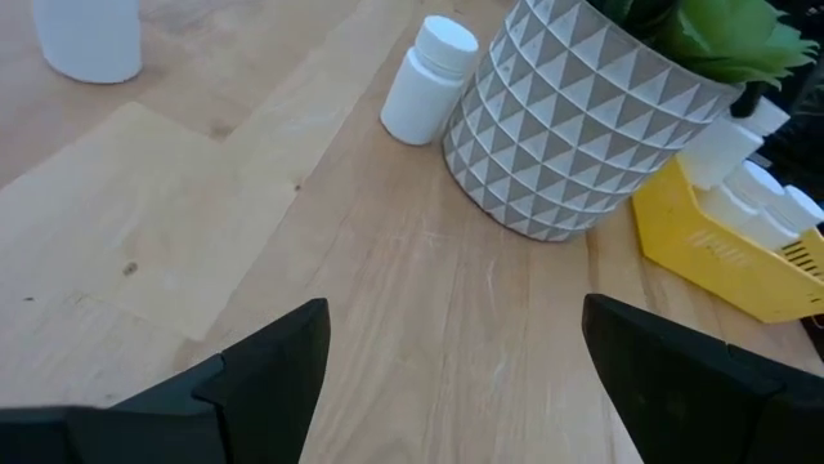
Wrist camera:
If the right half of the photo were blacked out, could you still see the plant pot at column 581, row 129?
no
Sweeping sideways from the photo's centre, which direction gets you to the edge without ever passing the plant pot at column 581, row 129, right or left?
left
